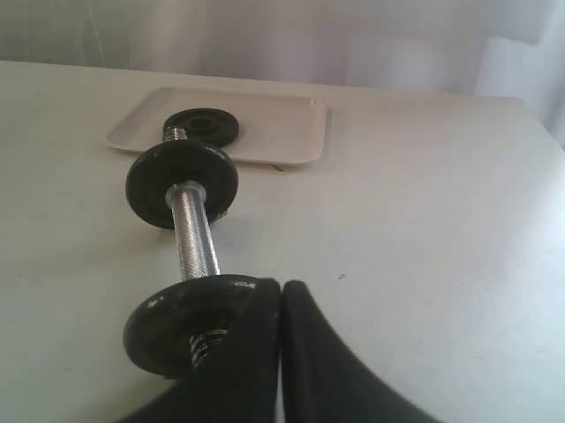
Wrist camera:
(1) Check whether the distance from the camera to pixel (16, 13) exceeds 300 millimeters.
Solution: Yes.
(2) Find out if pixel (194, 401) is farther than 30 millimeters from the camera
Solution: Yes.
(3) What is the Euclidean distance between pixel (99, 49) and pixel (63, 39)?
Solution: 65 millimeters.
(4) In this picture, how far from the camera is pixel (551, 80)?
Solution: 656 millimeters.
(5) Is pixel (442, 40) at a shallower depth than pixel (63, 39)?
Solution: Yes.
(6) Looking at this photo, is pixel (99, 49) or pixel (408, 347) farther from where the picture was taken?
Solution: Pixel (99, 49).
